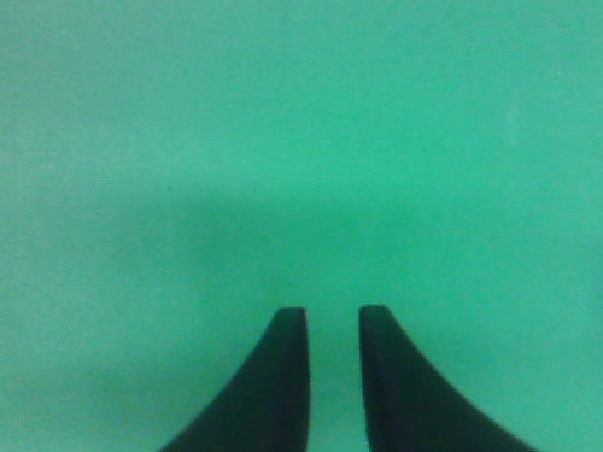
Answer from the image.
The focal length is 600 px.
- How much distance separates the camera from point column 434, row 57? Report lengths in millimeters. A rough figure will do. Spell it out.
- two hundred twenty-three millimetres
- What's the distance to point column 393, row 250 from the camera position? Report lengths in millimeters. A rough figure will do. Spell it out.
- two hundred forty-two millimetres
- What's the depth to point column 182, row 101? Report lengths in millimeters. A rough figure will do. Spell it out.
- two hundred eight millimetres
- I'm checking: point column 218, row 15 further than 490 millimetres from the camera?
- no
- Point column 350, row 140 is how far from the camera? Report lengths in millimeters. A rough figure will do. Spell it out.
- two hundred twenty-five millimetres
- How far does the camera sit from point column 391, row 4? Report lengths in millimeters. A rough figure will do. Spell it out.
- two hundred fourteen millimetres
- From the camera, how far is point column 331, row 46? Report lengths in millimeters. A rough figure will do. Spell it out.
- two hundred thirteen millimetres
